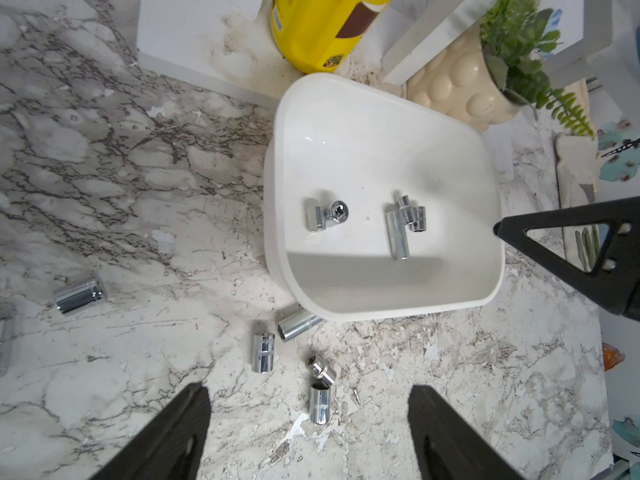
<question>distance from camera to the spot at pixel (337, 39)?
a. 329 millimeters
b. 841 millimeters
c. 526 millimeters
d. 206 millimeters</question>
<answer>d.</answer>
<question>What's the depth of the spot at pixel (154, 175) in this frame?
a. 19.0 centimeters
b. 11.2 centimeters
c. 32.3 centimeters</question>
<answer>a.</answer>
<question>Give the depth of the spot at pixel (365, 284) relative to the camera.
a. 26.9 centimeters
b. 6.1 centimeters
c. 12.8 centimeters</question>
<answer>a.</answer>
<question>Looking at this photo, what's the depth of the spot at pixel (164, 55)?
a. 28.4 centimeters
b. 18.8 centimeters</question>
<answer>b.</answer>
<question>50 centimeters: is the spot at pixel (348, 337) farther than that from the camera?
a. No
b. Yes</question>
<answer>a.</answer>
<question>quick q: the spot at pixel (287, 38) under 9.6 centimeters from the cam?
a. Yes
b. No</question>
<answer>b.</answer>
